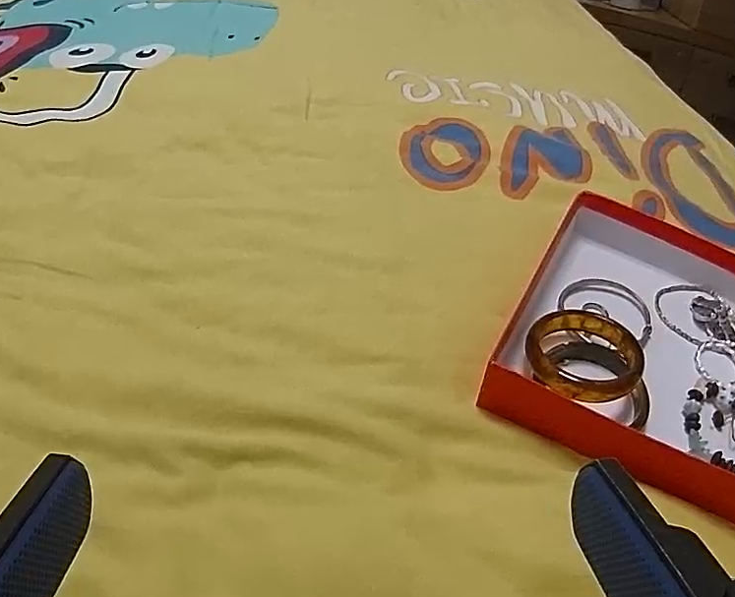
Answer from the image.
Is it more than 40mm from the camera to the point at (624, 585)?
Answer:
yes
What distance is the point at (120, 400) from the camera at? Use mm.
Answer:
308
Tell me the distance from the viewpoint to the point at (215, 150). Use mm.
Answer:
494
